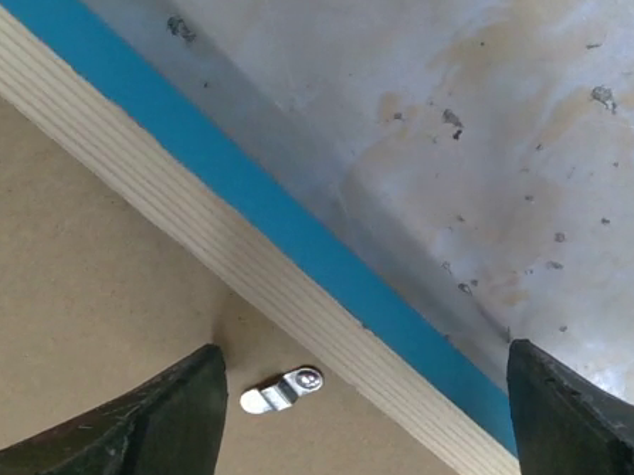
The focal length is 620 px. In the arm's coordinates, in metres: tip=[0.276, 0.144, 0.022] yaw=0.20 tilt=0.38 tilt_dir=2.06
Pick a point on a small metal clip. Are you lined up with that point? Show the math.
Small metal clip: at (271, 397)
Where the gripper would land: (367, 352)
Gap right in the picture: about -0.024 m
Gap up in the picture: about -0.013 m
Picture right, in the arm's axes = (cos(yaw), sin(yaw)) = (cos(0.20), sin(0.20)) = (0.980, 0.199)
Picture up, in the arm's axes = (-sin(yaw), cos(yaw)) = (-0.199, 0.980)
Move = gap right * picture right + gap up * picture up = -0.024 * (0.980, 0.199) + (-0.013) * (-0.199, 0.980) = (-0.021, -0.018) m
Goal = tip + move = (0.276, 0.144) + (-0.021, -0.018) = (0.255, 0.126) m
Length of the move = sqrt((-0.021)^2 + (-0.018)^2) = 0.028 m
Lined up (within 0.02 m)? 0.028 >= 0.02, so no
